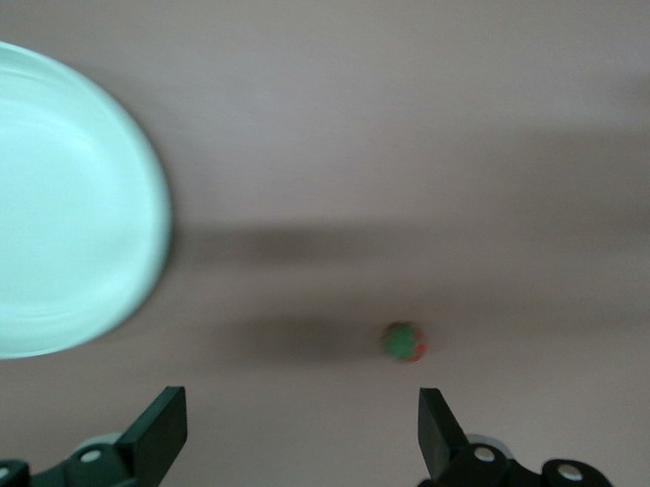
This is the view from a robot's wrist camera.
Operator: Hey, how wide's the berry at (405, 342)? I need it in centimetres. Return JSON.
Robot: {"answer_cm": 3.5}
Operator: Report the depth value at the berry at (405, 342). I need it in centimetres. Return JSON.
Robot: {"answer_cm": 30.9}
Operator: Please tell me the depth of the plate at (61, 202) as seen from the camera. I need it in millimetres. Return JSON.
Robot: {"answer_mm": 262}
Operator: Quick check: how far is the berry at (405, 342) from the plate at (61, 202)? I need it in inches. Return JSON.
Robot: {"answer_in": 10.5}
